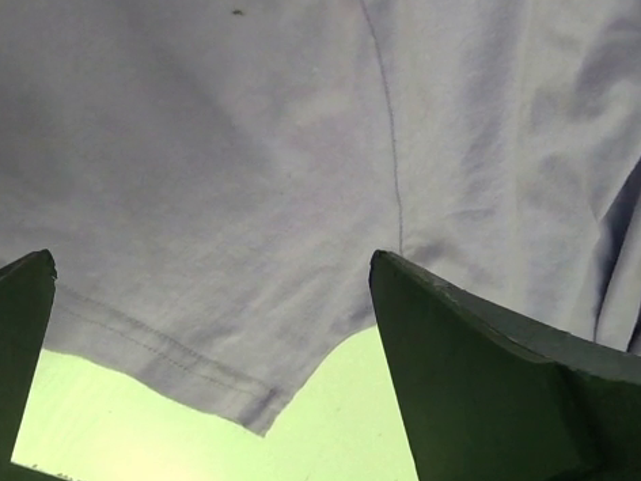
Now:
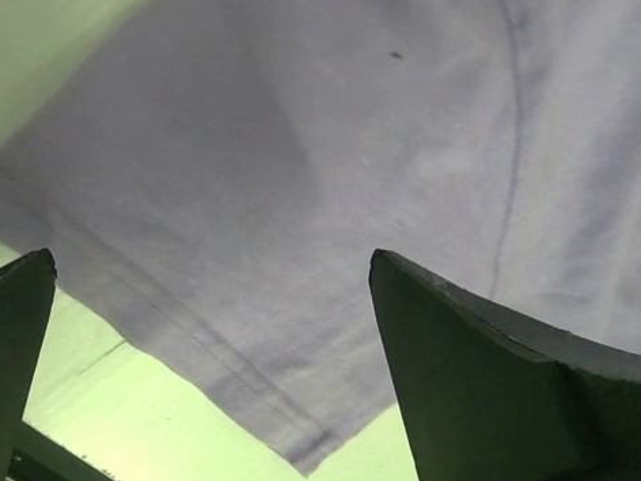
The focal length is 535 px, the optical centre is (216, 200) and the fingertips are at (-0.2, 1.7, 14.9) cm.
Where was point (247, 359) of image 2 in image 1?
[171, 337]
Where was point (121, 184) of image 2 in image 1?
out of view
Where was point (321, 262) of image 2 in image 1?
[220, 230]
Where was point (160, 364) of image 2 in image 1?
[84, 362]
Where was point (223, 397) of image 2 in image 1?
[155, 379]
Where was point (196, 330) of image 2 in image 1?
[111, 321]
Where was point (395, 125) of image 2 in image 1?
[257, 80]
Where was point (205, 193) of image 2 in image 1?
[78, 186]
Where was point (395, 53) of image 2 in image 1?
[236, 10]
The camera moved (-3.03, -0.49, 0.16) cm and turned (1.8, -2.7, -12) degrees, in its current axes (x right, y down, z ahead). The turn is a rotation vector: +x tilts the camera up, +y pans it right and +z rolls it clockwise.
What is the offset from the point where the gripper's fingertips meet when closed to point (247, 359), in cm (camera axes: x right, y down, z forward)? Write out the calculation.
Same point in image 1: (171, 337)
Lens distortion: small
Without the rotation = (171, 337) rotated by (-1.8, 2.7, 12) degrees = (167, 345)
Shift in x = 167 − 247 = -80 px
Pixels from centre = 167 − 216 = -49 px
Depth = (focal length × move right − pixels from centre × move ahead) ÷ shift = (535 × (-3.03) − (-49) × 0.16) ÷ (-80) = (-1621.05 − (-7.84)) ÷ (-80) = -1613.21 ÷ (-80) = 20.2 cm
Right of the camera = (x − centre x) × depth ÷ focal length = (247 − 216) × 20.2 ÷ 535 = 1.2 cm
Down from the camera = (y − centre y) × depth ÷ focal length = (359 − 200) × 20.2 ÷ 535 = 6.0 cm
Offset = (right, down, depth) − fingertips = (1.2, 6.0, 20.2) − (-0.2, 1.7, 14.9) = (1.4, 4.3, 5.3) cm
Between the fingers? no
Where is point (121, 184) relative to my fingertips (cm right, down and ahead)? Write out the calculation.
Same point in image 1: out of view, so can't triangulate
Estimated depth ≈ 15.9 cm
Right of the camera = (x − centre x) × depth ÷ focal length = (121 − 216) × 15.9 ÷ 535 = -2.8 cm
Down from the camera = (y − centre y) × depth ÷ focal length = (184 − 200) × 15.9 ÷ 535 = -0.5 cm
Offset = (right, down, depth) − fingertips = (-2.8, -0.5, 15.9) − (-0.2, 1.7, 14.9) = (-2.6, -2.2, 1.0) cm
Between the fingers? no
